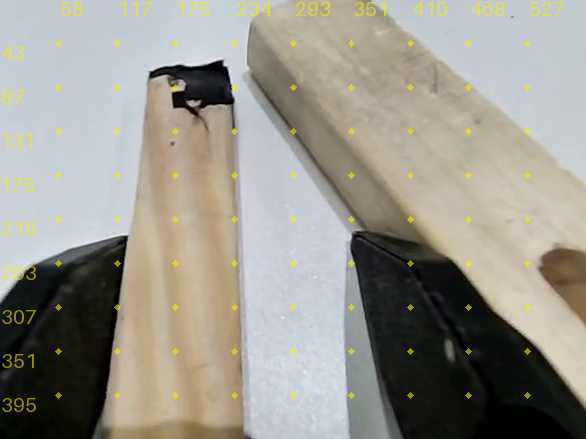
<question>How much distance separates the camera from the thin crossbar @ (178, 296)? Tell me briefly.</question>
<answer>Estimated at 7.8 cm.</answer>
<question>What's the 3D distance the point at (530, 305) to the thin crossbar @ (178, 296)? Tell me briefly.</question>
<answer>roughly 7.5 cm</answer>
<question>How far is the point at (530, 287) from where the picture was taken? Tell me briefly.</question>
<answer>That's 8.4 cm.</answer>
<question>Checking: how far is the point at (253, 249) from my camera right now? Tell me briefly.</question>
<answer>It's about 10.6 cm away.</answer>
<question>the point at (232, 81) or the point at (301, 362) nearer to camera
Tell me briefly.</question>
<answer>The closer one is the point at (301, 362).</answer>
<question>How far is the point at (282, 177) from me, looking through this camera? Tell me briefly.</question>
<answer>It's roughly 11.9 cm from the lens.</answer>
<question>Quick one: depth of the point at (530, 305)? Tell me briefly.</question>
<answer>Estimated at 8.2 cm.</answer>
